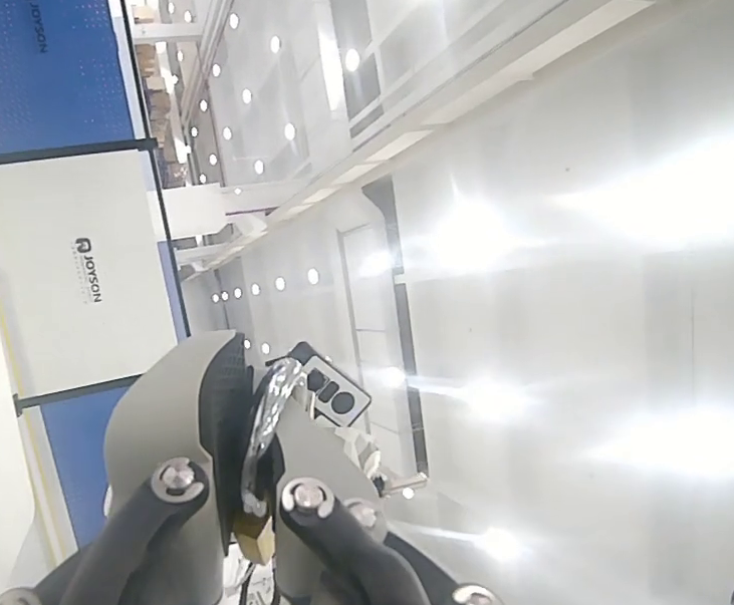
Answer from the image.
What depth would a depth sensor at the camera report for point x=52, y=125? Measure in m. around 2.79 m
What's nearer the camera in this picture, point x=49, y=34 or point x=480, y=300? point x=49, y=34
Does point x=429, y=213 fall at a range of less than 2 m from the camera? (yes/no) no
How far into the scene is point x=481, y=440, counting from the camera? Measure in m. around 4.98 m
